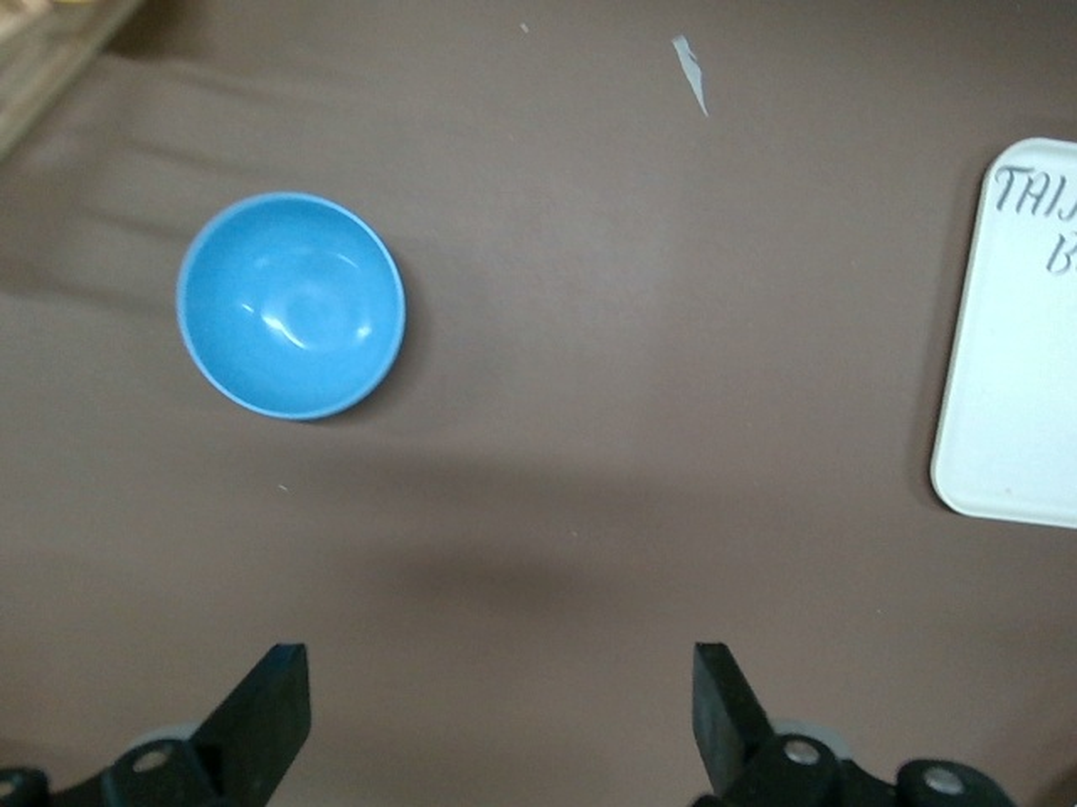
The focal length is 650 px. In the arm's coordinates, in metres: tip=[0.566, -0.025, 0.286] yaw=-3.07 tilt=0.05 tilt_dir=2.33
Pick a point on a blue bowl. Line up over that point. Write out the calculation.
Blue bowl: at (290, 293)
Going straight down, the gripper lands at: (516, 447)
Gap right in the picture ≈ -0.146 m
Gap up in the picture ≈ 0.109 m
Picture right, in the arm's axes = (cos(yaw), sin(yaw)) = (cos(-3.07), sin(-3.07)) = (-0.997, -0.072)
Picture up, in the arm's axes = (-sin(yaw), cos(yaw)) = (0.072, -0.997)
Move = gap right · picture right + gap up · picture up = -0.146 · (-0.997, -0.072) + 0.109 · (0.072, -0.997) = (0.153, -0.098) m
Target = tip + move = (0.566, -0.025) + (0.153, -0.098) = (0.719, -0.123) m
Length of the move = √(0.153² + (-0.098)²) = 0.182 m
Lined up before moving (within 0.02 m)? 0.182 ≥ 0.02, so no
